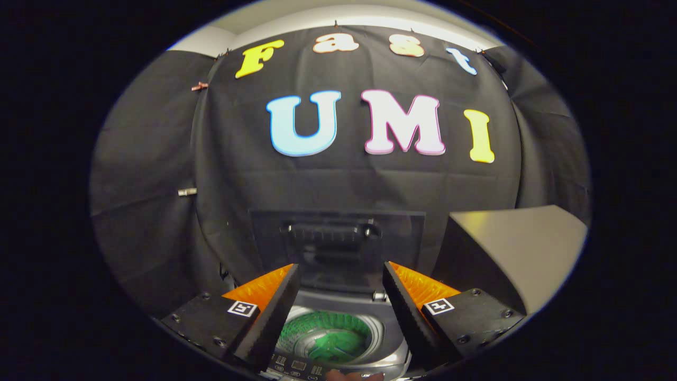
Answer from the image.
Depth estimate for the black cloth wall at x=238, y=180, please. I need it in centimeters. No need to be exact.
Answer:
Approximately 70 centimetres
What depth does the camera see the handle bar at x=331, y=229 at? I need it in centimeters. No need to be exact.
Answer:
Approximately 32 centimetres
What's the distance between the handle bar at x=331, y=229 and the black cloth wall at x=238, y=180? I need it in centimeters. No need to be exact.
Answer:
Approximately 63 centimetres
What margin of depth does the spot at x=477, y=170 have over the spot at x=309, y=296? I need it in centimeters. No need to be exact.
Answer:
Approximately 30 centimetres
